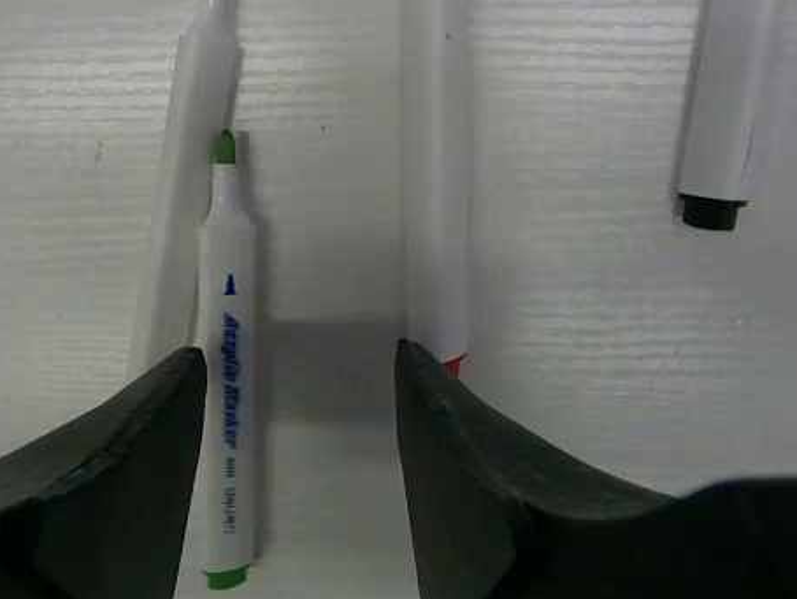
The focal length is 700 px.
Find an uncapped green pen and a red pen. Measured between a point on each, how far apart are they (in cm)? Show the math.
Uncapped green pen: pixel (227, 373), depth ≈ 16.2 cm
Red pen: pixel (436, 109), depth ≈ 14.6 cm
Gap across the image ≈ 7.4 cm
Depth gap = 16.2 − 14.6 = 1.6 cm
Distance = √(gap across the image² + depth gap²) = √(7.4² + 1.6²) = 7.6 cm
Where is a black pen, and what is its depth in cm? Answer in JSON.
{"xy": [741, 21], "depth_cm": 13.4}
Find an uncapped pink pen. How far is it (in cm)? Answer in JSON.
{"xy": [188, 180], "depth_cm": 15.8}
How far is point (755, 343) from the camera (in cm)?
15.0
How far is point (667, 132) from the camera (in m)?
0.143
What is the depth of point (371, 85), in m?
0.150
